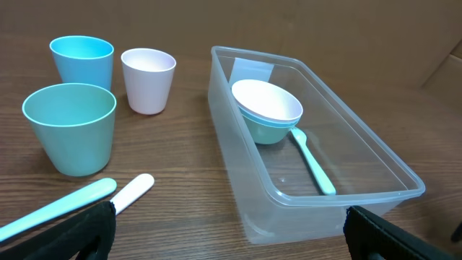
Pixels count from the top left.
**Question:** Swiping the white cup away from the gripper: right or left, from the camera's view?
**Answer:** left

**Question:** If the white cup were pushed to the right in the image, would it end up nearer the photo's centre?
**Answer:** yes

